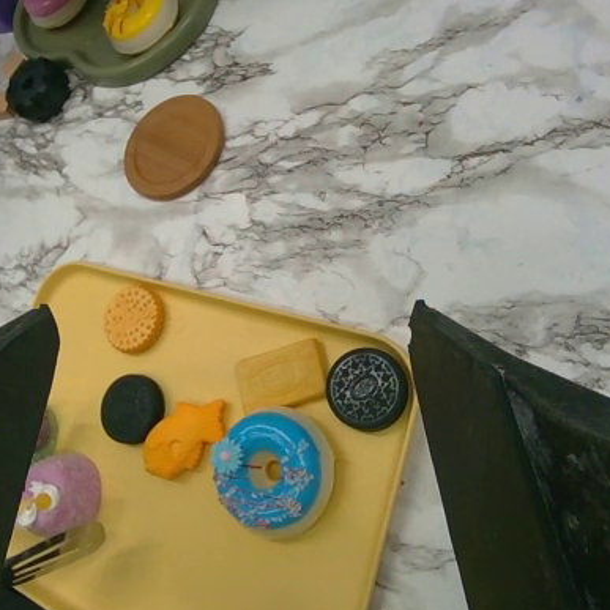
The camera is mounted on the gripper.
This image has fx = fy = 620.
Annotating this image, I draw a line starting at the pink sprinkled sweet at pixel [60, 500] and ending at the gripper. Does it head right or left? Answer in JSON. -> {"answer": "right"}
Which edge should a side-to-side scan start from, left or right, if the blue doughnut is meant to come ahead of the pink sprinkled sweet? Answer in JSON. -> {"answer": "right"}
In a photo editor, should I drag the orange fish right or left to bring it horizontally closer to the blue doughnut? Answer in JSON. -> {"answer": "right"}
